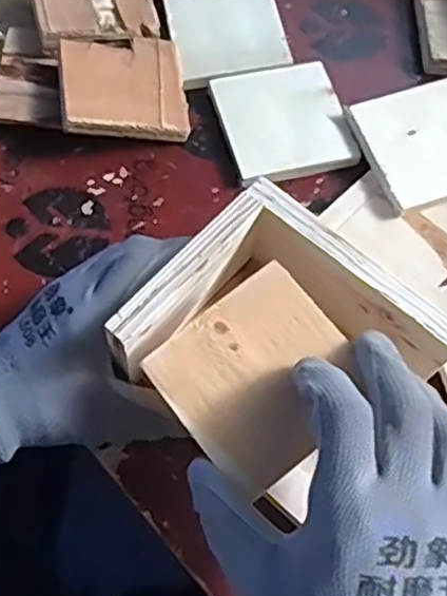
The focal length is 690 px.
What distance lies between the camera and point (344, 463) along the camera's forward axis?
28.8 cm

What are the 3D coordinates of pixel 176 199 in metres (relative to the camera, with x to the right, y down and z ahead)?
(-0.034, -0.071, 0.492)

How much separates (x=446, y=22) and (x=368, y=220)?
0.616ft

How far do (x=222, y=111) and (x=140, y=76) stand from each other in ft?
0.219

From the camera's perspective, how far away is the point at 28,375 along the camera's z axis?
378 mm

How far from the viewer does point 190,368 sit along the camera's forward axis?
35.3cm

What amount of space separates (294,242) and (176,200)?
0.116m

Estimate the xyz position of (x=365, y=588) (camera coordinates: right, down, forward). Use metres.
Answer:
(0.054, 0.111, 0.276)

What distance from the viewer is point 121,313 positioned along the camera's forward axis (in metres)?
0.357

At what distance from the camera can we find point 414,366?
1.267ft

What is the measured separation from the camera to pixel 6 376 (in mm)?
380

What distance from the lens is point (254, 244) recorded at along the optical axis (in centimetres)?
41.5

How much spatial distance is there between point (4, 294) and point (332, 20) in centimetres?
34.5

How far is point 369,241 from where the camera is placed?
18.90 inches

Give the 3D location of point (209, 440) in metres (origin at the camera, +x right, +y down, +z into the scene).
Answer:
(-0.008, 0.070, 0.345)

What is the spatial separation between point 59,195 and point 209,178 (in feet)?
0.356

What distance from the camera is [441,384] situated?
432mm
